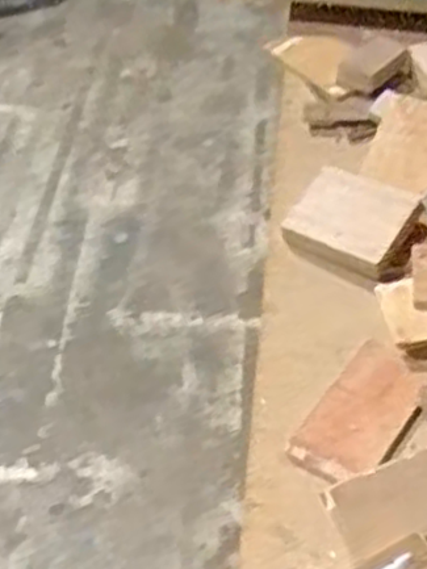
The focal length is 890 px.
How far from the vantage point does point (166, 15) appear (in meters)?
2.347

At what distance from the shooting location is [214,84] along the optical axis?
83.44 inches

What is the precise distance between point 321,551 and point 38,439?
1.153m

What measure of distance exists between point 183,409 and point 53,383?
0.851ft

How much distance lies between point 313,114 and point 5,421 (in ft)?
3.456

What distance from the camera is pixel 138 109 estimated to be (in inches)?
83.89

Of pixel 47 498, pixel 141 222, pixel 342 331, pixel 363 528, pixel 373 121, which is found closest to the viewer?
pixel 363 528

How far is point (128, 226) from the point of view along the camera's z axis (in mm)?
1871

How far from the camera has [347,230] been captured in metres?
0.613

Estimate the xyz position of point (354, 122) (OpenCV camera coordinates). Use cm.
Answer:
(11.0, -12.6, 70.3)

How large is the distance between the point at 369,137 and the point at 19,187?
1.435 meters

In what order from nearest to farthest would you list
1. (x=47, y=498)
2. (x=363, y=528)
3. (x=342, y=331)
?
(x=363, y=528) < (x=342, y=331) < (x=47, y=498)

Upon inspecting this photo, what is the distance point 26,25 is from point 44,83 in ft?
0.773

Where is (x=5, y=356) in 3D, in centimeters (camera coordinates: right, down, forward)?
(-39.5, 13.8, 168.6)

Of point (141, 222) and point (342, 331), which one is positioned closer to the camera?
point (342, 331)

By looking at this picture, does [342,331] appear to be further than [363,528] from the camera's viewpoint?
Yes

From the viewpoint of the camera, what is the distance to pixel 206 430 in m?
1.514

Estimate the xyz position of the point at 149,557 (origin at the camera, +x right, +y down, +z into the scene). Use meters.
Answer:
(-0.100, 0.423, 1.356)

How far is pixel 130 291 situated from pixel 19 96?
0.748 m

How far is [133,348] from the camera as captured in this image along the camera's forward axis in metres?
1.670

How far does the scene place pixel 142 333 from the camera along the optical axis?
1.697 metres

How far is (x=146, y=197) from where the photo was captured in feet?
6.431

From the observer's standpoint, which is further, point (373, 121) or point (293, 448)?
point (373, 121)
